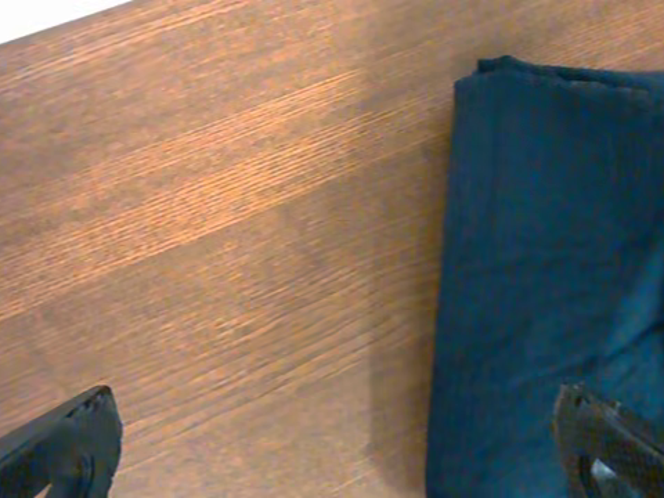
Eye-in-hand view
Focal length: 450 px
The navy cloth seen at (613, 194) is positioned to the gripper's right.
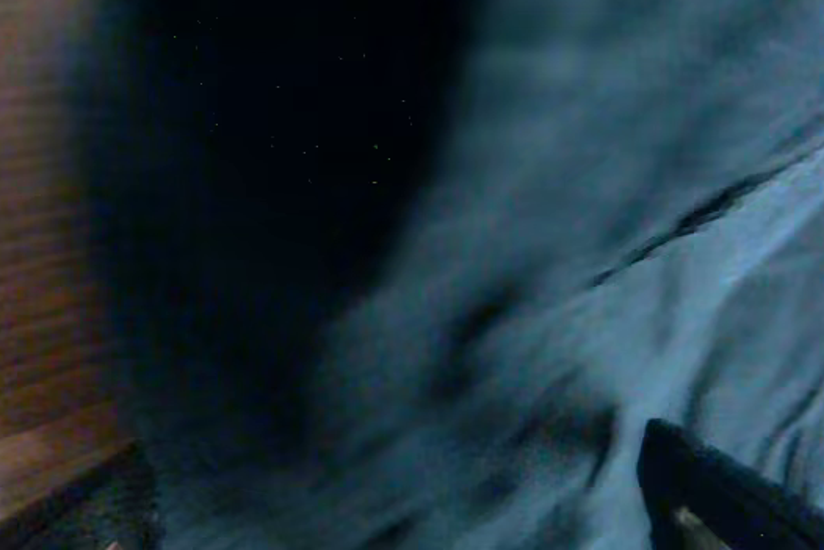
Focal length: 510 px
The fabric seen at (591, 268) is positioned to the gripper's right.
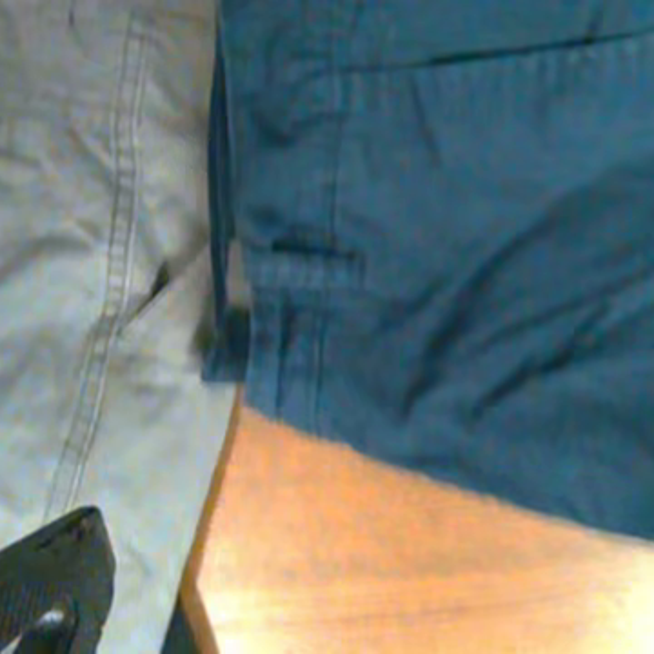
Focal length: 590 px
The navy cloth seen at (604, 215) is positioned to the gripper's right.
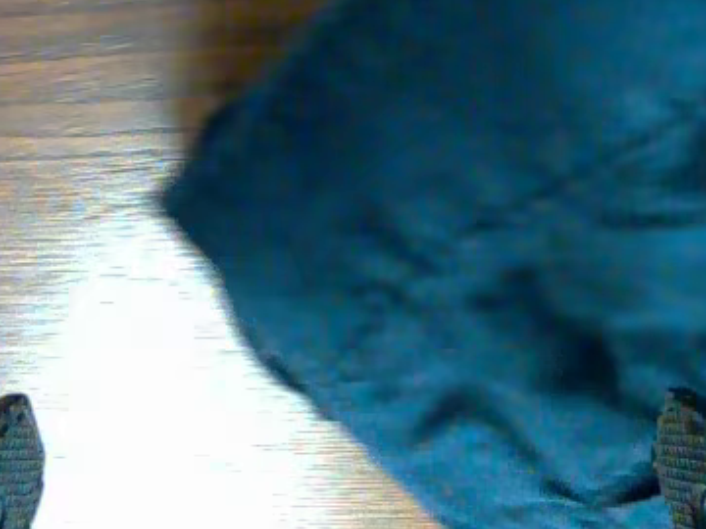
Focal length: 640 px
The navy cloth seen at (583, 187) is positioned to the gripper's right.
